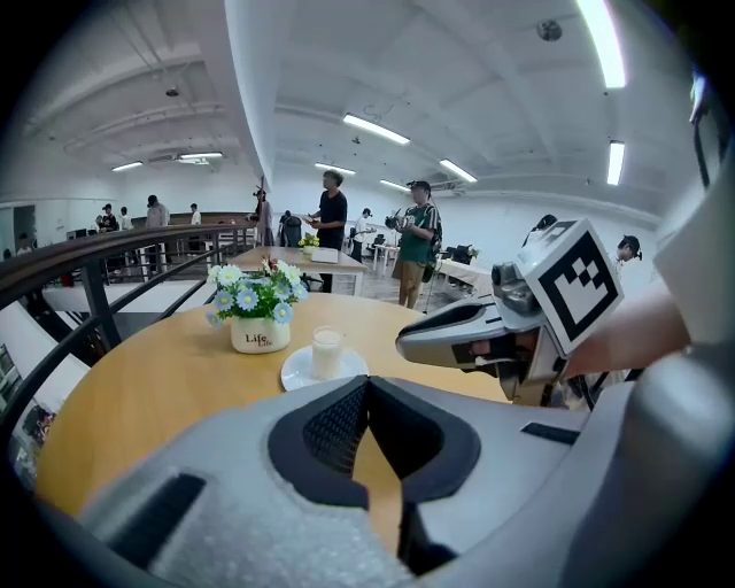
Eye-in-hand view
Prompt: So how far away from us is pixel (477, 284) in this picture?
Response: 2.34 m.

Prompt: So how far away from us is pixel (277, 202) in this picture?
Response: 4.79 m.

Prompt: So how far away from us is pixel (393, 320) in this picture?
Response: 0.52 m.

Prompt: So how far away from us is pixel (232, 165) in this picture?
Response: 3.67 m.

